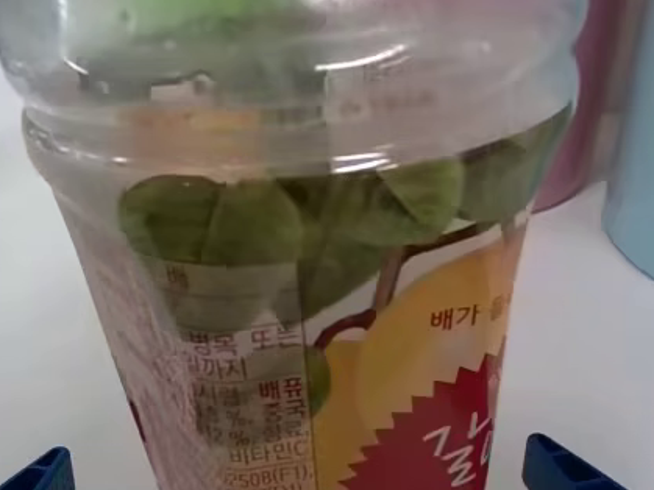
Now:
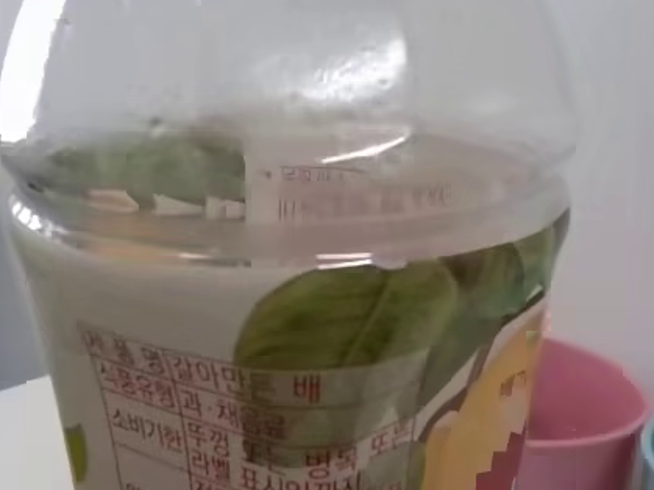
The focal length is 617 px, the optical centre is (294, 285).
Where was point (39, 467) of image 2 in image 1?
out of view
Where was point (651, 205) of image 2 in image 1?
out of view
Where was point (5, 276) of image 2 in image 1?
out of view
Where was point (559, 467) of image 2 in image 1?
out of view
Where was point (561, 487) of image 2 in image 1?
out of view
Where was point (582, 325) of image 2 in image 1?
out of view
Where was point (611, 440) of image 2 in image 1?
out of view
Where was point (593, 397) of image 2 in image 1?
out of view
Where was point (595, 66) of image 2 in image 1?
out of view
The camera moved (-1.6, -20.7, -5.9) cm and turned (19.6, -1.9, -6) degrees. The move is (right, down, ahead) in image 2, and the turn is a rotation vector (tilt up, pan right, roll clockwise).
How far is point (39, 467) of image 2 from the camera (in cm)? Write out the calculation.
Same point in image 1: out of view, so can't triangulate
Depth ~ 68.1 cm
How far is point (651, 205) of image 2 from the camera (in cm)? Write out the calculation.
Same point in image 1: out of view, so can't triangulate
Depth ~ 45.0 cm
